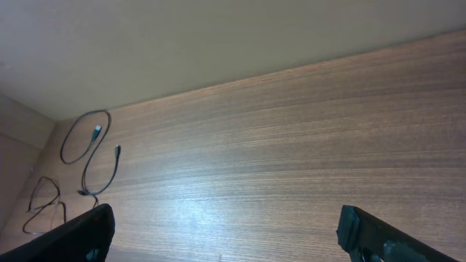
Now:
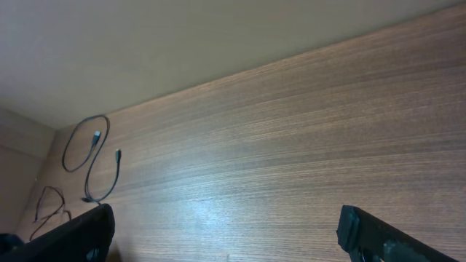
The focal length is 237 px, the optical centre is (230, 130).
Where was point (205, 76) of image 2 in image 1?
[209, 80]
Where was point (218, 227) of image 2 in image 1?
[212, 227]
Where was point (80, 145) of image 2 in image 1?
[79, 139]
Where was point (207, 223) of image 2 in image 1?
[202, 222]
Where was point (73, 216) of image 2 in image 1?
[68, 209]
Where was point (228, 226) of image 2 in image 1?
[223, 227]
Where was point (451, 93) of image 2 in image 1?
[443, 114]
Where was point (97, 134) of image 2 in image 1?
[98, 128]
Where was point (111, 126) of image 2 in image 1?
[112, 121]
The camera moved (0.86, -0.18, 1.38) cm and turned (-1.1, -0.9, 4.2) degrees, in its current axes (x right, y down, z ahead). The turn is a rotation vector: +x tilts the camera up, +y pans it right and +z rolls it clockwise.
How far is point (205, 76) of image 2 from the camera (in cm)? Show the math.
In image 1: (209, 80)
Lens distortion: small
Without the rotation = (209, 80) rotated by (1.1, 0.9, -4.2) degrees = (209, 77)
Parallax in x = 209 - 205 = 4 px, too small to triangulate
Depth by eye ≈ 56.5 cm
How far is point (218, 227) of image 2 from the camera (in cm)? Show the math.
In image 1: (212, 227)
Lens distortion: small
Without the rotation = (212, 227) rotated by (1.1, 0.9, -4.2) degrees = (223, 223)
Parallax in x = 223 - 218 = 5 px, too small to triangulate
Depth by eye ≈ 40.9 cm
